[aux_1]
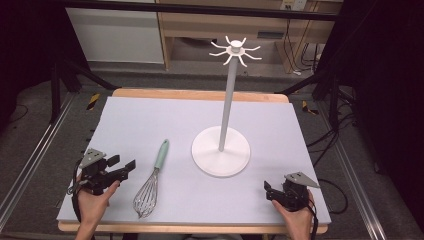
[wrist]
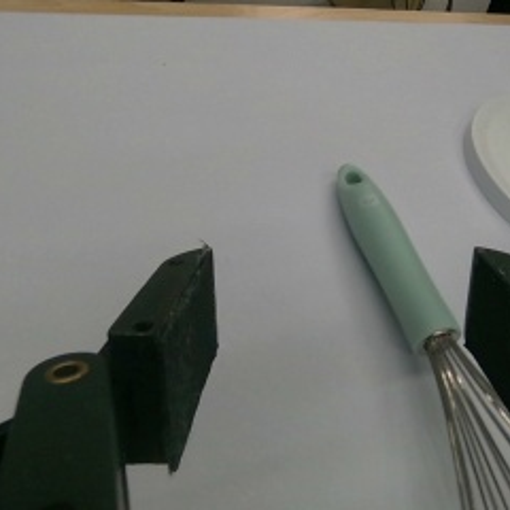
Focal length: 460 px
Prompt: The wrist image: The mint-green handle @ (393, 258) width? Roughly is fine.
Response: About 23 millimeters

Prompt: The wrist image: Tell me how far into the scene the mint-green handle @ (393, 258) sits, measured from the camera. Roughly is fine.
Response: About 217 millimeters

